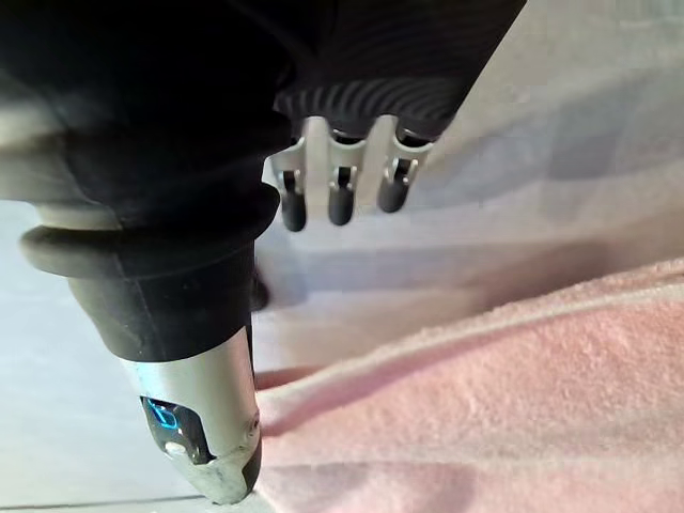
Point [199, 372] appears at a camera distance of 7.9cm.
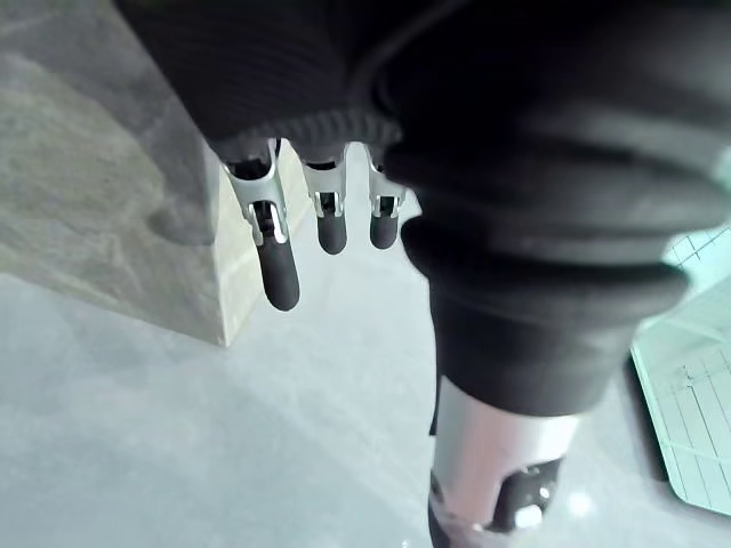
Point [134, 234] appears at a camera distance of 12.8cm.
